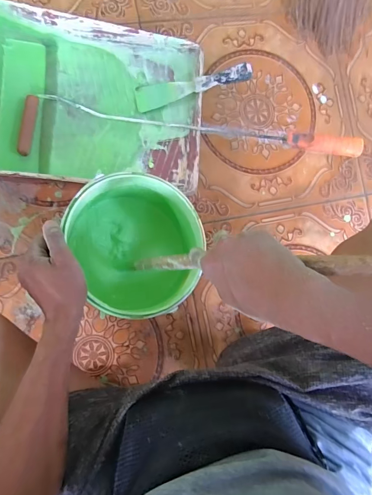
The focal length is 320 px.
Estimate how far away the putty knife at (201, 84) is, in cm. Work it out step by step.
Opposite edges: (135, 102), (252, 72)
Actual size across the view ~ 21.3 cm
Size in pixels = sqrt((252 - 135)**2 + (102 - 72)**2) = 121 px
Distance = focal length * actual size / size in pixels = 320 * 21.3 / 121 = 56.3 cm
